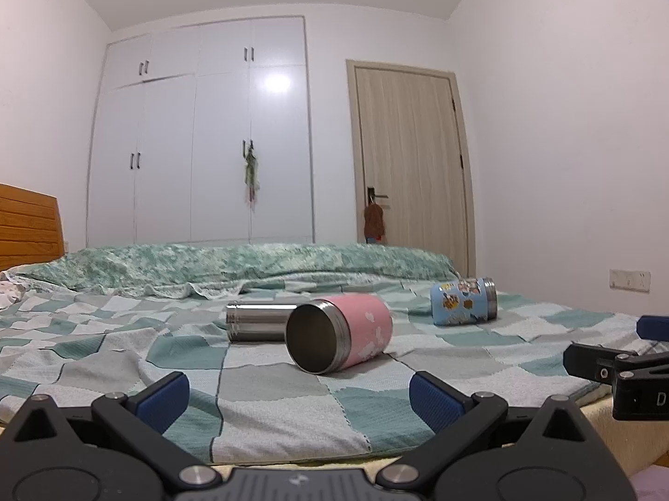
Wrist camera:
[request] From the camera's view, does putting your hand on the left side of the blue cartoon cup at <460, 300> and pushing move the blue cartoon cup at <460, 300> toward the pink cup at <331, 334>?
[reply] no
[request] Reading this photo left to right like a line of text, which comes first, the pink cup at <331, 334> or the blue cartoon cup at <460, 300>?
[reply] the pink cup
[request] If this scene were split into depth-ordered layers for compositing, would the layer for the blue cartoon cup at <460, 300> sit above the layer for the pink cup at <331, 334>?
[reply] no
